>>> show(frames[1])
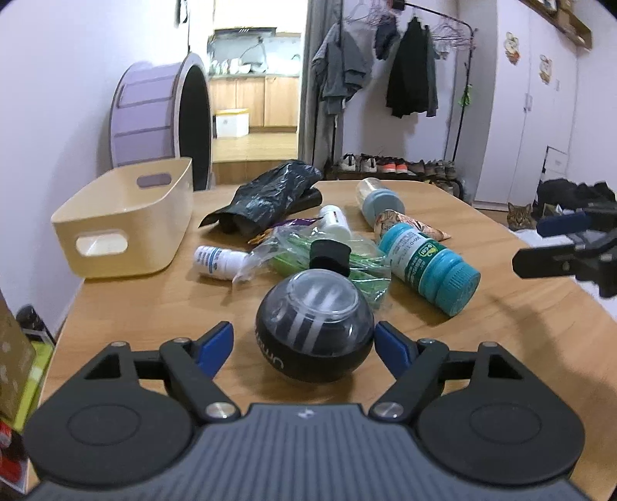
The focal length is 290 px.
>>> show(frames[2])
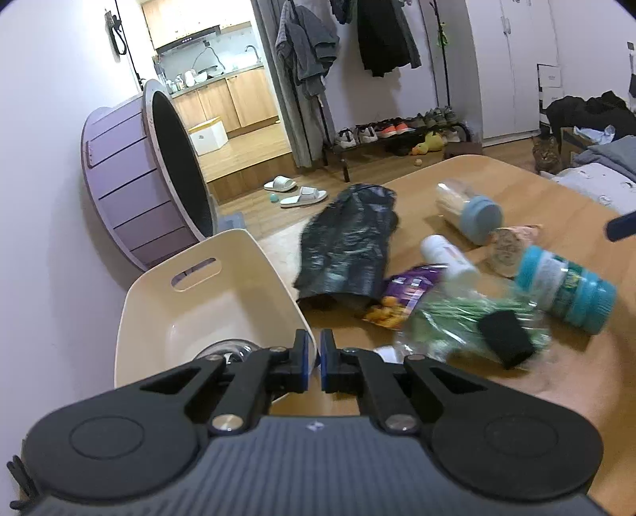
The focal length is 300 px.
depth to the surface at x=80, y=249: 0.757 m.
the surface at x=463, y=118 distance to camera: 1.744 m.
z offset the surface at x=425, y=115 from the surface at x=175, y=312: 1.439 m.
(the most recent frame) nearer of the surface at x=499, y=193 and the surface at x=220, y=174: The surface at x=499, y=193.
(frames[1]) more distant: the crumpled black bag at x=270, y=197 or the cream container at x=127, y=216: The crumpled black bag.
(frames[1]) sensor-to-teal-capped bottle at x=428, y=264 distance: 0.212 m.
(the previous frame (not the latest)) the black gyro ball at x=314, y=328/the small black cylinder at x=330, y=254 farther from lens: The small black cylinder.
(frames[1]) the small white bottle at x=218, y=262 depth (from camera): 0.232 m.
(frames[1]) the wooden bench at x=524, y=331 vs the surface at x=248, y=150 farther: The surface at x=248, y=150.
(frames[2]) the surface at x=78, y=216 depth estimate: 0.781 m.
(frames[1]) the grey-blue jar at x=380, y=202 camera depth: 0.318 m.
